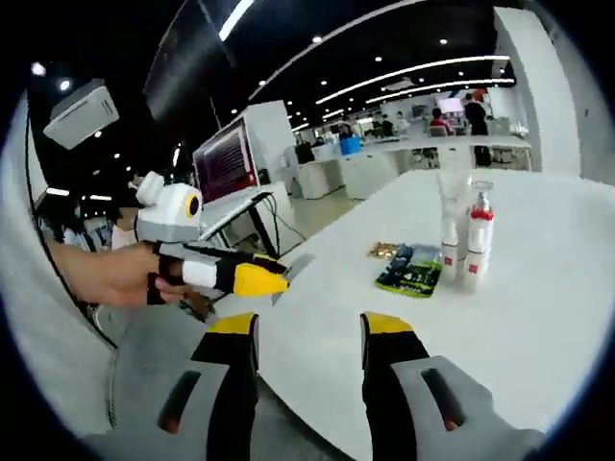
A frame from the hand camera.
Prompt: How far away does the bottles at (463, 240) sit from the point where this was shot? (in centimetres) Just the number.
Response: 24.8

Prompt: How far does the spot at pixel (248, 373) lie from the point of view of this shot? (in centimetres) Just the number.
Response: 6.3

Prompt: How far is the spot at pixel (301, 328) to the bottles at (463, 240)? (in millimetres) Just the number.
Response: 301

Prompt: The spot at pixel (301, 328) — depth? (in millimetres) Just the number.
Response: 311

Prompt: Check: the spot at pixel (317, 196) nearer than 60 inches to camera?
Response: No.

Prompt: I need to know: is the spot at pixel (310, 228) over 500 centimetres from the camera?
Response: No.

